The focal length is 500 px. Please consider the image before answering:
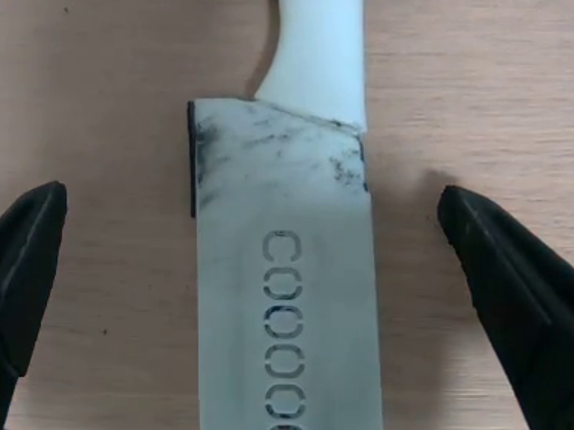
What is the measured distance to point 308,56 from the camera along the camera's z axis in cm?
13.6

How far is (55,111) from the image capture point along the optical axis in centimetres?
14.8

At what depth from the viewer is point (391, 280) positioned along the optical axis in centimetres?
14.8

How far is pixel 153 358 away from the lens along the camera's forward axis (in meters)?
0.14

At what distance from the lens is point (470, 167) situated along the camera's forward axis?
15.8 centimetres

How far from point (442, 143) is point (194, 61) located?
0.08m

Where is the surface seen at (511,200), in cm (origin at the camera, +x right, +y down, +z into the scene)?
(6.6, -0.4, 15.7)

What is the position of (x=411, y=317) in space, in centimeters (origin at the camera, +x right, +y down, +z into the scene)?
(3.4, 2.9, 14.6)

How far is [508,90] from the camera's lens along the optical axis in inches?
6.54

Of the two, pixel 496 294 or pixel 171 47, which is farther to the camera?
pixel 171 47

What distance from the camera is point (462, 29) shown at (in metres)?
0.17

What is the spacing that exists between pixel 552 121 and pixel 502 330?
8.9 centimetres

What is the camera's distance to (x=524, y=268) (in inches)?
3.94

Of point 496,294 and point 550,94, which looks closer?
point 496,294

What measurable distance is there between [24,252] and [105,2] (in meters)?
0.10

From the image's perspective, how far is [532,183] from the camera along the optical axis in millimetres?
160

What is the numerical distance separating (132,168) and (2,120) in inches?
1.80

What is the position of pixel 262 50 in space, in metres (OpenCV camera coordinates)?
(-0.008, -0.053, 0.158)

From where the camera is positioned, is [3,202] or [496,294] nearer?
[496,294]

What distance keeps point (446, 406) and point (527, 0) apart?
5.14 inches

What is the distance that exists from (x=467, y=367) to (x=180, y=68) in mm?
122
